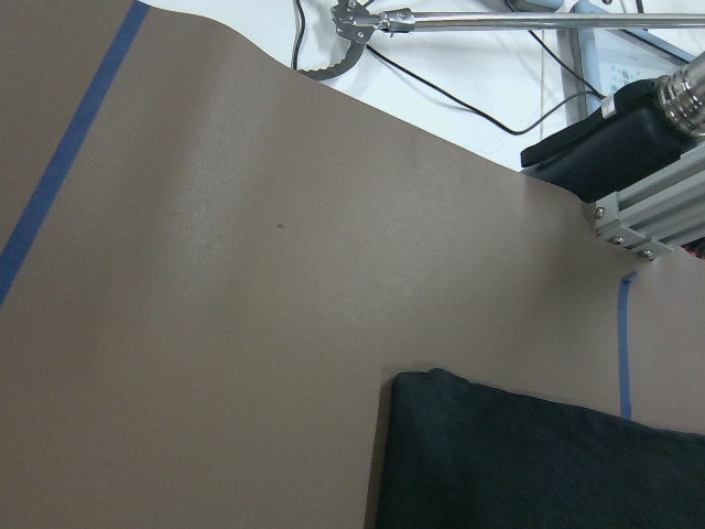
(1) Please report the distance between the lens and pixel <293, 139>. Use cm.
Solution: About 33.1cm.
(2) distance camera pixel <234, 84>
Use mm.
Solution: Maybe 326mm.
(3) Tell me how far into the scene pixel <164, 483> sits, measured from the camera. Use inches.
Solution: It's 9.4in away.
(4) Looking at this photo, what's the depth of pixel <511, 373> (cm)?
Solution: I'd estimate 34.2cm.
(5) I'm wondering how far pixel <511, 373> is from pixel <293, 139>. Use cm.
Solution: approx 21.1cm
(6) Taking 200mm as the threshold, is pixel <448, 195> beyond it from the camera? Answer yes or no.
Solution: yes
